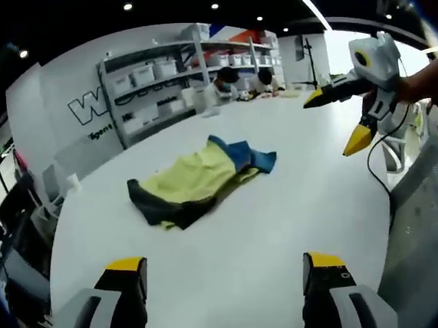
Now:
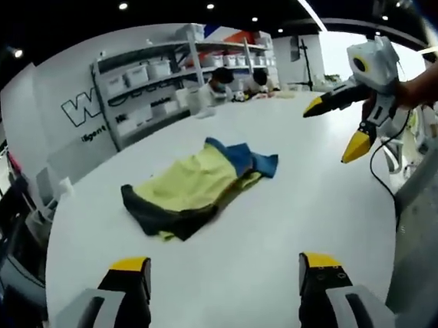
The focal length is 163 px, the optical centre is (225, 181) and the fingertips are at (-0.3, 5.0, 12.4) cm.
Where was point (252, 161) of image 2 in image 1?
[251, 157]
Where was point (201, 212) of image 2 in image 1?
[201, 203]
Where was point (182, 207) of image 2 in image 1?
[183, 199]
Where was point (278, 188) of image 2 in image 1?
[276, 184]
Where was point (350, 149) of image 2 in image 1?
[352, 143]
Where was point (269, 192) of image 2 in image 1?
[268, 187]
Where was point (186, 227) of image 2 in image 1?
[187, 217]
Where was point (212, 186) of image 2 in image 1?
[212, 180]
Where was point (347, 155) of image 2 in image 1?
[348, 149]
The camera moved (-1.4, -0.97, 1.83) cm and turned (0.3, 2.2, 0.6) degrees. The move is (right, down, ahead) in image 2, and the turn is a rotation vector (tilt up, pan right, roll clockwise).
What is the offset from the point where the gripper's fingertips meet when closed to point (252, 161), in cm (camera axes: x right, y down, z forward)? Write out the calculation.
Match in image 1: (251, 157)
Lens distortion: small
Without the rotation = (251, 157) rotated by (-0.3, -2.2, -0.6) degrees = (244, 158)
Parallax in x = 244 - 252 = -8 px, too small to triangulate
Depth: about 36.6 cm
Right of the camera: about 6.3 cm
Down from the camera: about -4.7 cm
From the fingertips = (right, down, depth) - fingertips = (6.3, -4.7, 36.6) - (-0.3, 5.0, 12.4) = (6.6, -9.7, 24.2) cm
Between the fingers? no
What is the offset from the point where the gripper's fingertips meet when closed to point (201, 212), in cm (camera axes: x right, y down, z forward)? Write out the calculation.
Match in image 1: (201, 203)
Lens distortion: small
Without the rotation = (201, 203) rotated by (-0.3, -2.2, -0.6) degrees = (195, 204)
Parallax in y = 204 - 212 = -8 px, too small to triangulate
Depth: about 25.7 cm
Right of the camera = (x - centre x) * depth / focal length = (201 - 225) * 25.7 / 163 = -3.8 cm
Down from the camera = (y - centre y) * depth / focal length = (212 - 181) * 25.7 / 163 = 4.9 cm
From the fingertips = (right, down, depth) - fingertips = (-3.8, 4.9, 25.7) - (-0.3, 5.0, 12.4) = (-3.5, -0.1, 13.3) cm
Between the fingers? no
